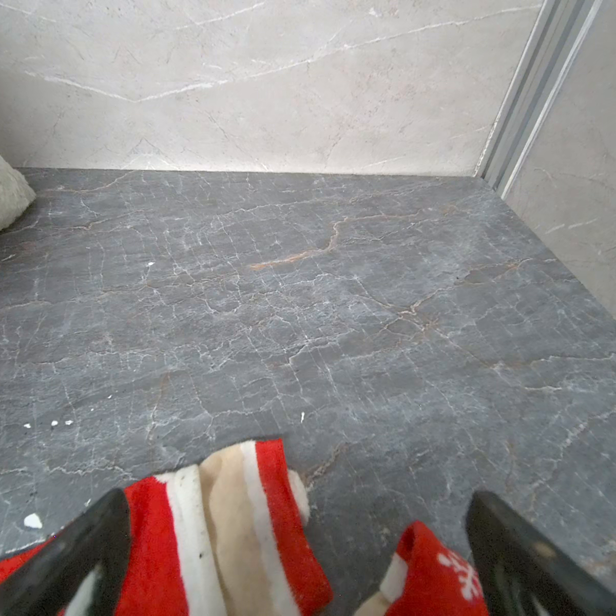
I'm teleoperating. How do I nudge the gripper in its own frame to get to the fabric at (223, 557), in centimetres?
3.5 left; 6.3 down; 2.3 forward

